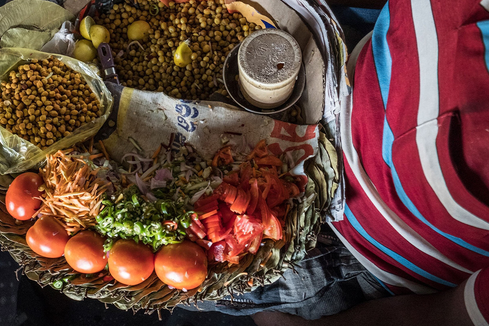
**Is it the case that the pile of boiled chickpeas located at (166,40) lies farther from the camera than the chopped vegetable pile located at (155,209)? Yes or no?**
Yes

**Is it the plastic bag of chickpeas located at (37,104) or the chopped green chili that's farther from the camera?**
plastic bag of chickpeas

**Check whether the distance from the camera to the woven leaf basket exceeds 0.3 m. Yes or no?**
Yes

**what is distance between the chopped green chili located at (143,220) and the woven leaf basket located at (150,288)
Measure in m. Leave out the unit.**
0.084

